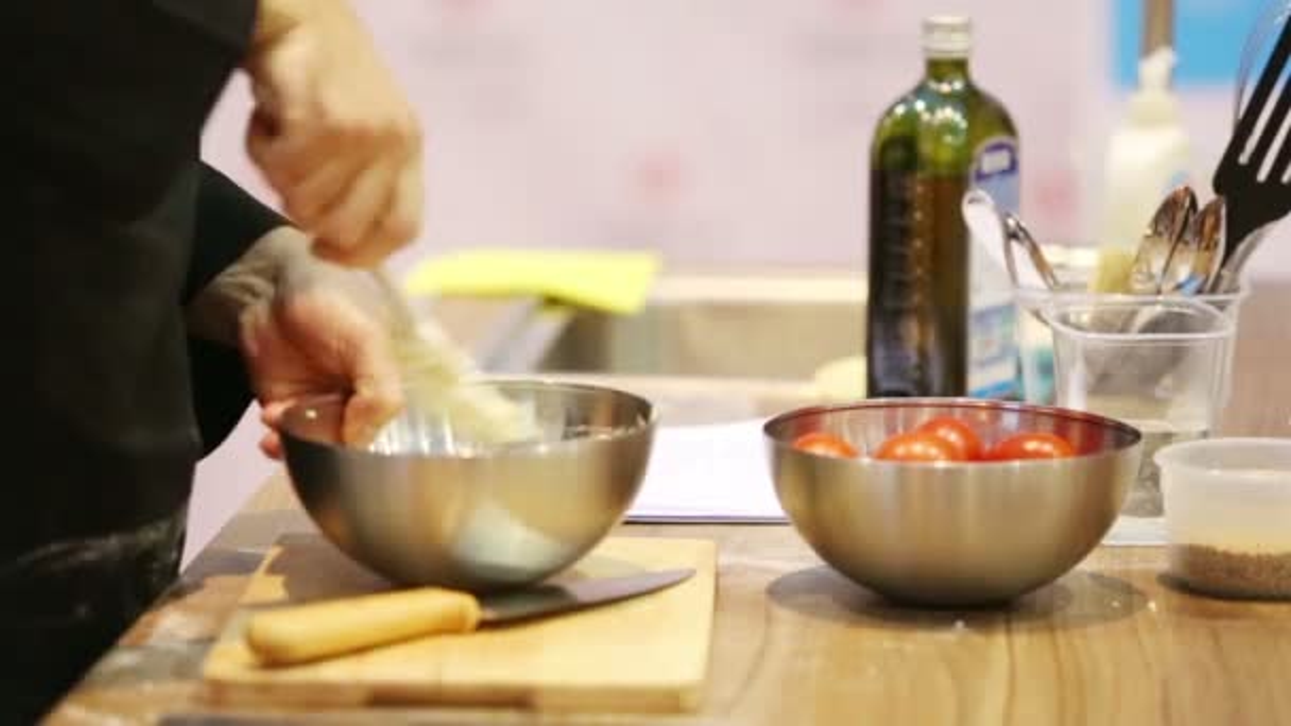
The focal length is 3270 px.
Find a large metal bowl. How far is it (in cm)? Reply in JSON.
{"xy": [952, 497], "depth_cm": 191.9}
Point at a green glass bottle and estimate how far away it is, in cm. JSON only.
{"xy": [935, 232], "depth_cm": 250.8}
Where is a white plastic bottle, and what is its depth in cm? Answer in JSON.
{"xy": [1141, 168], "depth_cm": 261.6}
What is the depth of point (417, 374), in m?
2.113
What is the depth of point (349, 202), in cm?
198.0
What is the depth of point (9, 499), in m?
2.008
